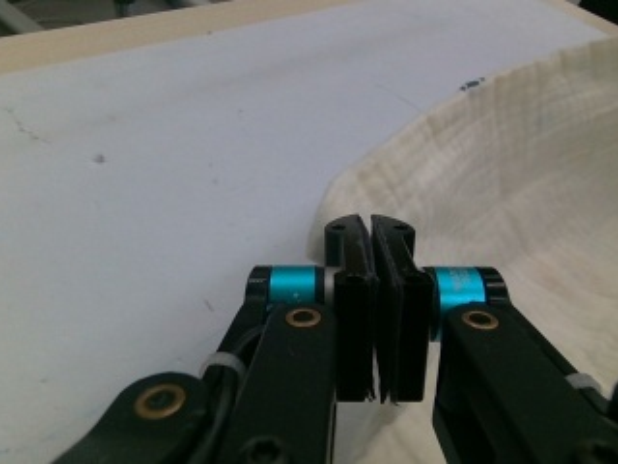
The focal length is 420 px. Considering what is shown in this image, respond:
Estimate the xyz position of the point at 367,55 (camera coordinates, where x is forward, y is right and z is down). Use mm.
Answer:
(327, 47, -139)

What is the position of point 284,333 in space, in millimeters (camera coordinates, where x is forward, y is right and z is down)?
(69, -4, 17)

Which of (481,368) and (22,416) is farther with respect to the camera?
(22,416)

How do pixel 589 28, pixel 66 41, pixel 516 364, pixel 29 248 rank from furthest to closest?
pixel 589 28, pixel 66 41, pixel 29 248, pixel 516 364

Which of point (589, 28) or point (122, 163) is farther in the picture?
point (589, 28)

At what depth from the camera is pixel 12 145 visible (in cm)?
21.0

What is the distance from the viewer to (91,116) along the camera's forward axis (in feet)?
0.761

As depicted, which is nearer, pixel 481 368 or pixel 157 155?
pixel 481 368

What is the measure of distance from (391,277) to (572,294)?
0.164 m

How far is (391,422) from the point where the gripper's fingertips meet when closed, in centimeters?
7.3

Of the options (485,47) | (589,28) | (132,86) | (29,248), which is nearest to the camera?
(29,248)

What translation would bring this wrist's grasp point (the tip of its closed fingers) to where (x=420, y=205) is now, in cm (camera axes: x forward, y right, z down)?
(6.5, 3.4, -1.9)

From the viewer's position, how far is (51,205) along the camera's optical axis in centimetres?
19.0

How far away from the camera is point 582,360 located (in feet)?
0.582

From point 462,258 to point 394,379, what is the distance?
13.1 centimetres

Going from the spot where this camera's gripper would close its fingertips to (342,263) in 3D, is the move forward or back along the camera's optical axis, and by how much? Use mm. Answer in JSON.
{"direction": "back", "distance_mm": 24}

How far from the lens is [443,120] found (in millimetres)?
186

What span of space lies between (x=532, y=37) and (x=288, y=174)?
339mm

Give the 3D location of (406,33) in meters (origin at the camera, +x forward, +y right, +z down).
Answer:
(0.365, 0.086, -0.174)

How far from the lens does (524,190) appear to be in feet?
0.705

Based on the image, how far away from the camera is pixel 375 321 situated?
86 mm

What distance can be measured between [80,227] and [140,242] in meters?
0.027

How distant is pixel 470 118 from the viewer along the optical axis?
0.193 m

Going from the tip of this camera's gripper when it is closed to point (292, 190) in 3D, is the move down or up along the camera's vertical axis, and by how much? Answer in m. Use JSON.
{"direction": "up", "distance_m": 0.029}

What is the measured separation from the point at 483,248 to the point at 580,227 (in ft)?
0.236

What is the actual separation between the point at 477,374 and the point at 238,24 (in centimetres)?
33.3

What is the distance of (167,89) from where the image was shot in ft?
0.848
